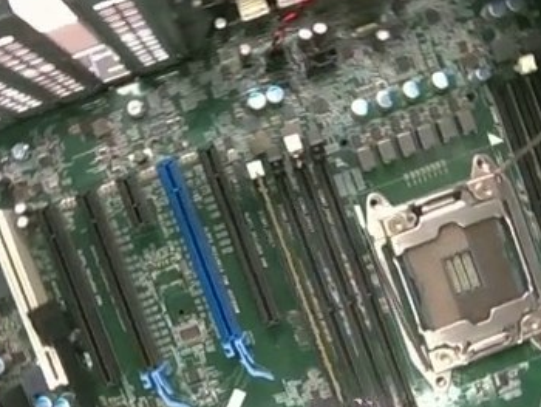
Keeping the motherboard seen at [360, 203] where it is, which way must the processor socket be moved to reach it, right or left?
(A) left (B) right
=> A
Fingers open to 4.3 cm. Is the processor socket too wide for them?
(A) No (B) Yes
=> B
